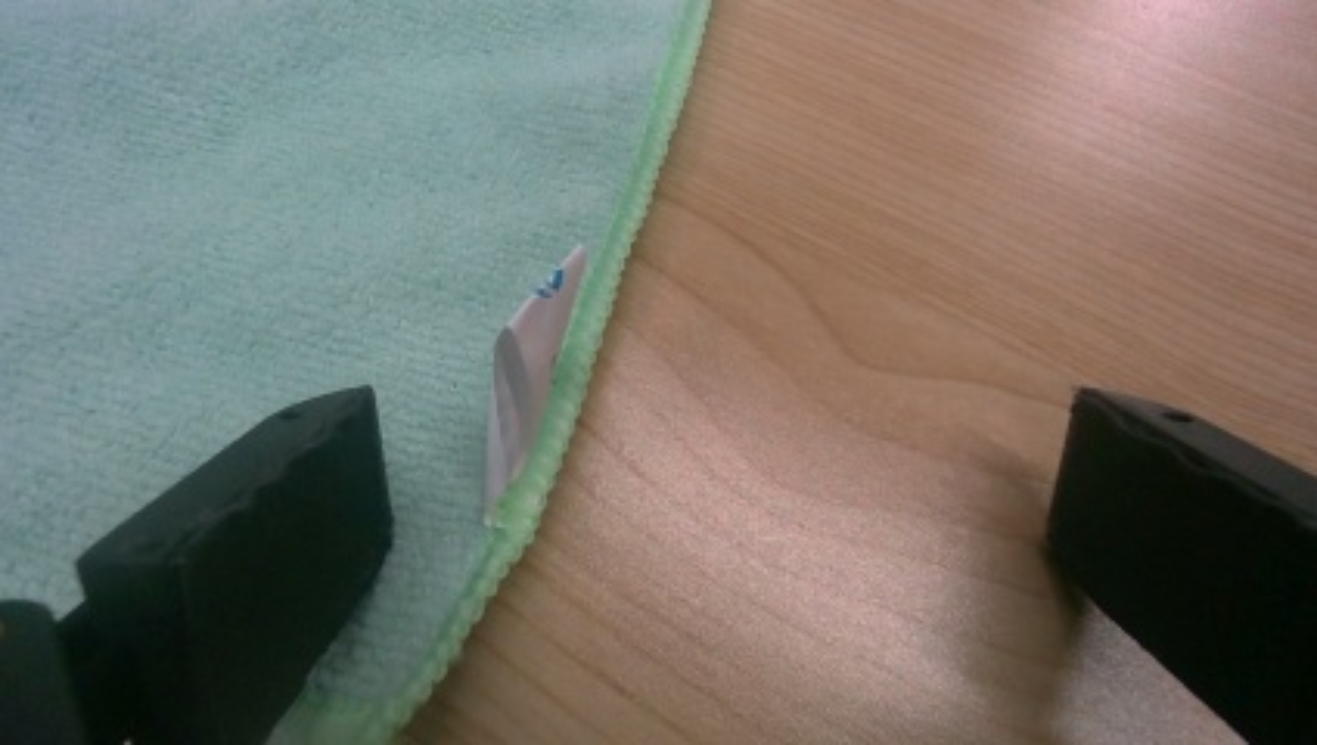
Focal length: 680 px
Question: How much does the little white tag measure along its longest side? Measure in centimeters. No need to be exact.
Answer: approximately 3 cm

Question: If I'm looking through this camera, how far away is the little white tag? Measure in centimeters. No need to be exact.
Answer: approximately 9 cm

